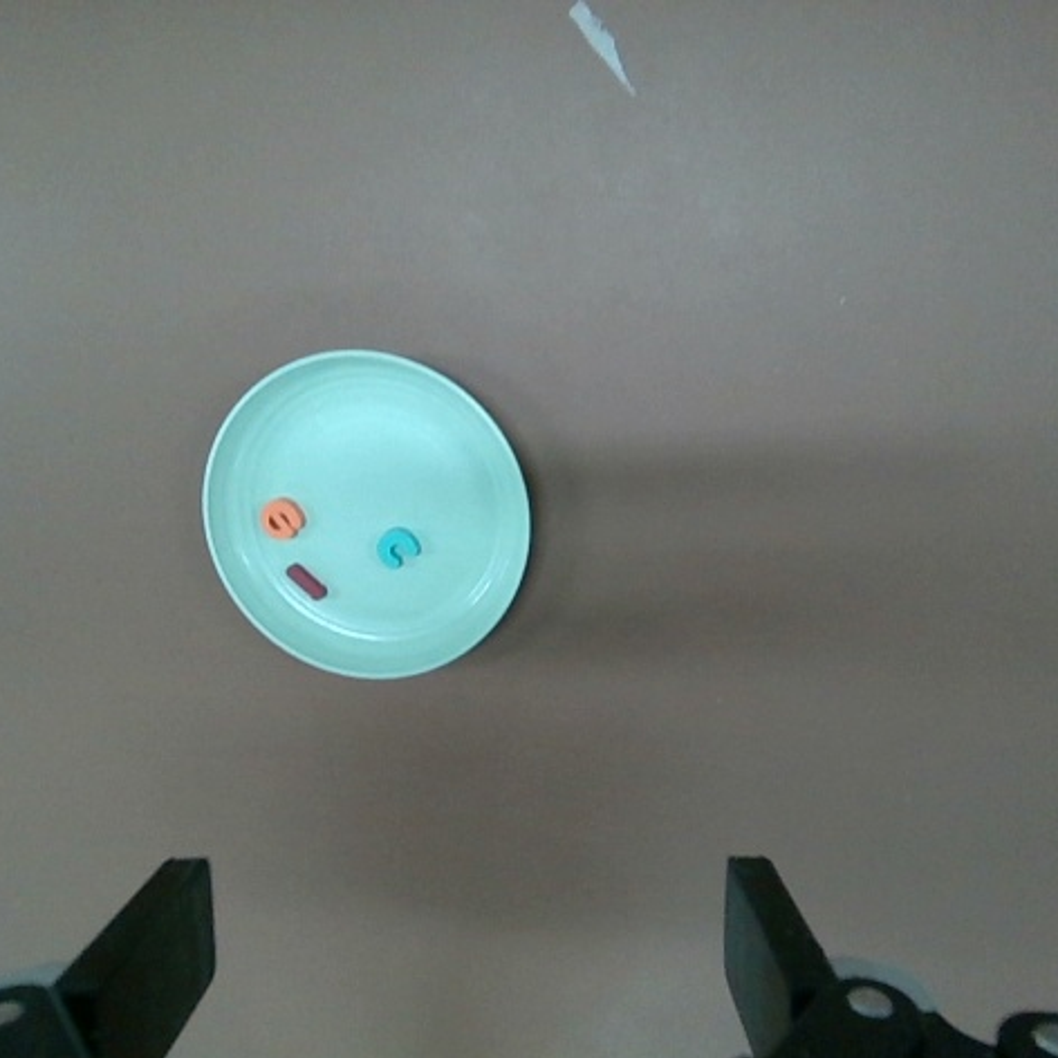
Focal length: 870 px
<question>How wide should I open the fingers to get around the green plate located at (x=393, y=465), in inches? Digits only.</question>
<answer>7.7</answer>
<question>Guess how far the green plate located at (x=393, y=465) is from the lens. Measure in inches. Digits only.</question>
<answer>20.4</answer>
